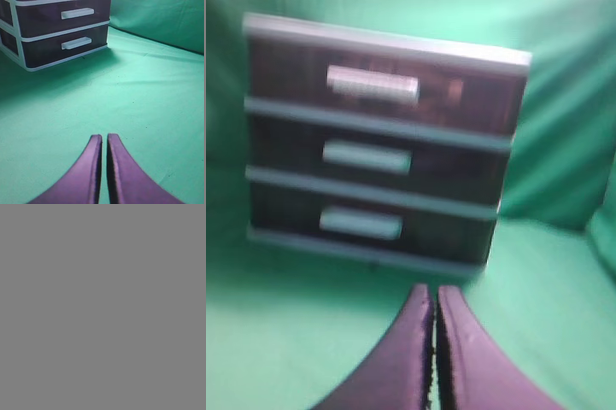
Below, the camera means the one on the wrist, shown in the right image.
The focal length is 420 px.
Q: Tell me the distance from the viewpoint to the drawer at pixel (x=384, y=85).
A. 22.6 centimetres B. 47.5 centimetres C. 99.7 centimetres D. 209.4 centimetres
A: B
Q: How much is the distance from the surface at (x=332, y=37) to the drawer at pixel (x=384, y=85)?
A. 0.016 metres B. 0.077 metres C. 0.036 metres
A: B
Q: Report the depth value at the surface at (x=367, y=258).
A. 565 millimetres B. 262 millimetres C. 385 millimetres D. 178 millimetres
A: A
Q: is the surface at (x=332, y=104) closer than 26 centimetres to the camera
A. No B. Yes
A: A
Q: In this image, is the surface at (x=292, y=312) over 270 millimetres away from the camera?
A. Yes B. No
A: A
